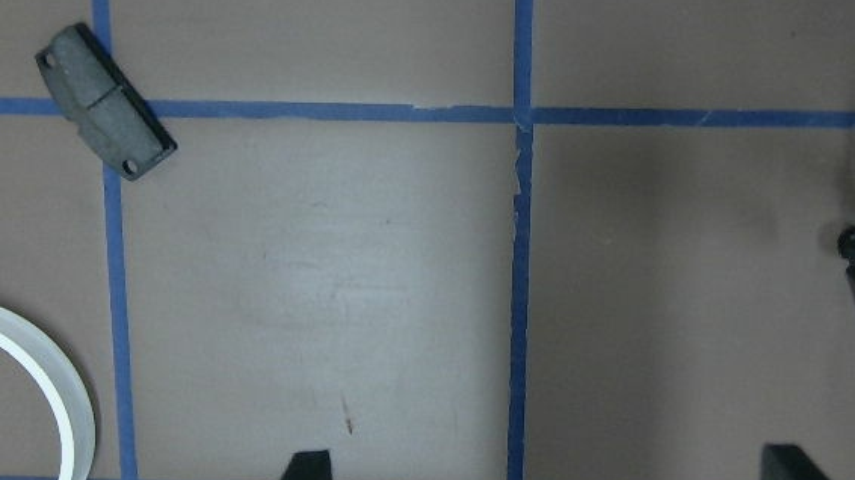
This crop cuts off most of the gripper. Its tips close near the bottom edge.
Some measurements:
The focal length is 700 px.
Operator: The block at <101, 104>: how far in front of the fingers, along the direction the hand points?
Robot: About 242 millimetres.
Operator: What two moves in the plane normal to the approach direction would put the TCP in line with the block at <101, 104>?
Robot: 231 millimetres left and 90 millimetres up.
